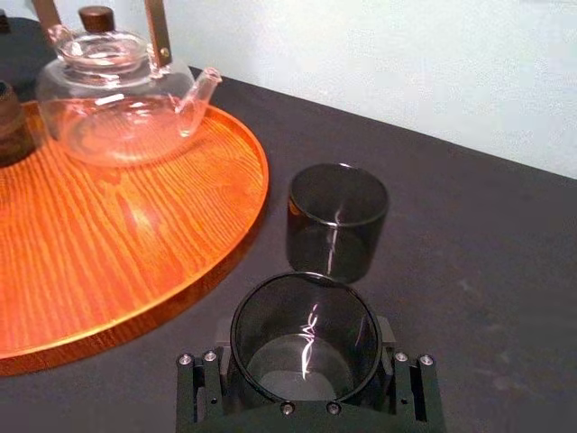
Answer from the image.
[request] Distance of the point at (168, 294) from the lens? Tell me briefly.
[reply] The camera is 21.5 centimetres from the point at (168, 294).
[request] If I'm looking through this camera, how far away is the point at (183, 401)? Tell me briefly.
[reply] I'd estimate 13.8 centimetres.
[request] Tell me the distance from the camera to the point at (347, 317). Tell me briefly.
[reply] Looks like 18.3 centimetres.
